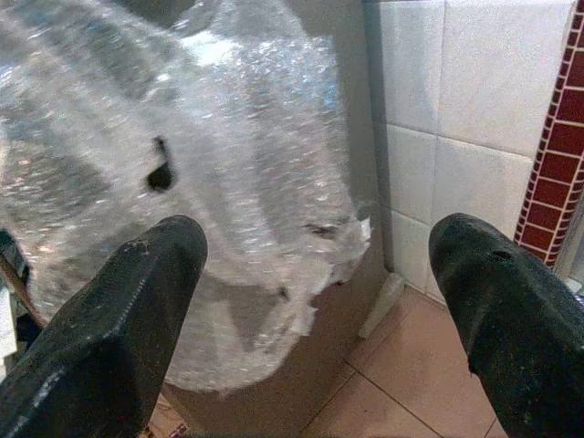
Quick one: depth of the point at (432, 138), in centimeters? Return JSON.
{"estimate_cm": 74.2}
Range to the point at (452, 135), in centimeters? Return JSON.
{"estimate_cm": 70.4}
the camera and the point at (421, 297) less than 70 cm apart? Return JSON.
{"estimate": false}
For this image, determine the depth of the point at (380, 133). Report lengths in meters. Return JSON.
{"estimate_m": 0.830}
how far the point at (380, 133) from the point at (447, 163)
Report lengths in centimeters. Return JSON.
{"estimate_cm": 16.3}
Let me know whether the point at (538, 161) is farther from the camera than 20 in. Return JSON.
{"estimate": true}
